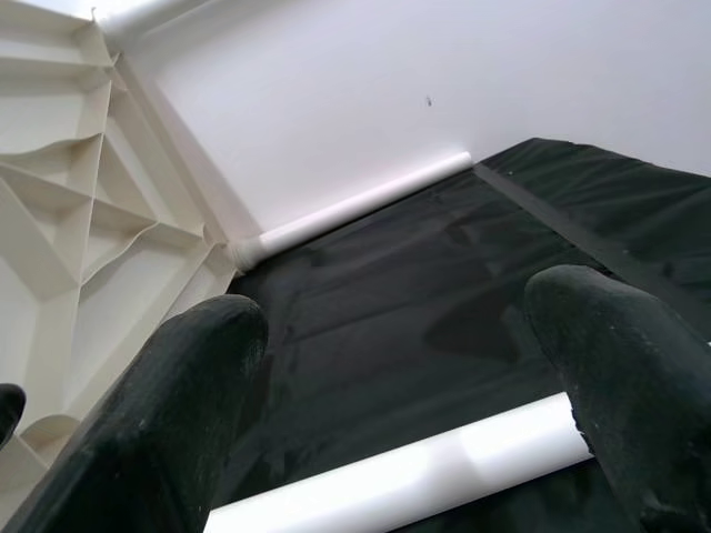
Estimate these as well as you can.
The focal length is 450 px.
Question: From where the camera stands, is the surface at (261, 441) or the surface at (99, 429) closer?
Answer: The surface at (99, 429) is closer.

Question: Where along the depth axis is the surface at (78, 330), counting from the camera, in centimeters?
Answer: It's 33.8cm away.

Question: please estimate depth for the surface at (376, 240)
Use centimeters.
Answer: I'd estimate 61.8cm.

Question: Camera distance of the surface at (637, 424), in centimeters?
Answer: Depth: 6.4cm.

Question: Can you tell if the surface at (31, 301) is more than 13cm away from the camera? Answer yes or no.
Answer: Yes.

